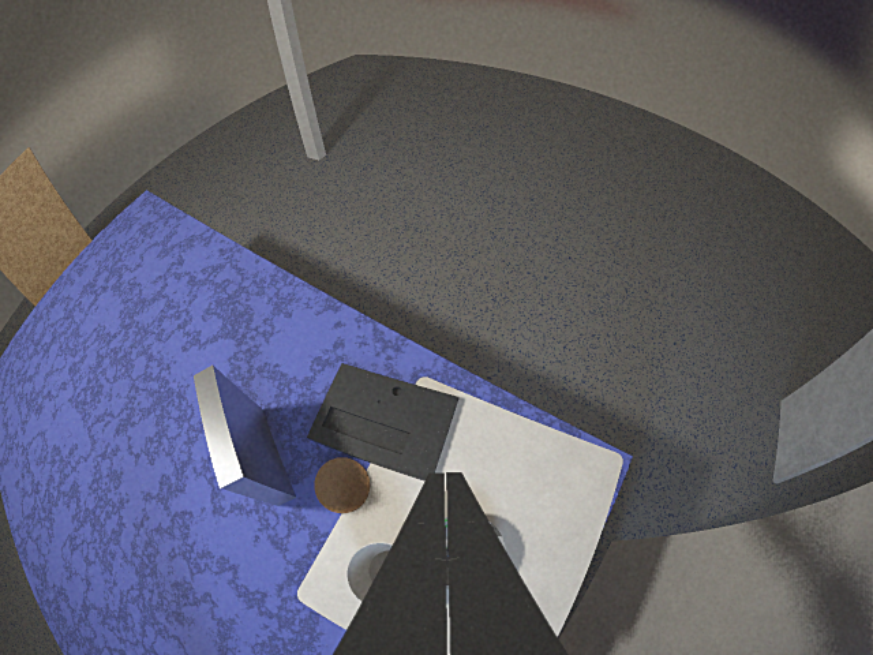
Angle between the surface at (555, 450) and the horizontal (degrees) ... 0°
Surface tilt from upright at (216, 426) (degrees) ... 90°
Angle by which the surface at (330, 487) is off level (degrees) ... 0°
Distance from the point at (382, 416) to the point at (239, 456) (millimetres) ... 232 mm
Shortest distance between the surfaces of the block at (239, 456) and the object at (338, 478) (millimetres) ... 33 mm
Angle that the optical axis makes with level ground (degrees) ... 56°
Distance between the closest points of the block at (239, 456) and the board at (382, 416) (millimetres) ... 59 mm
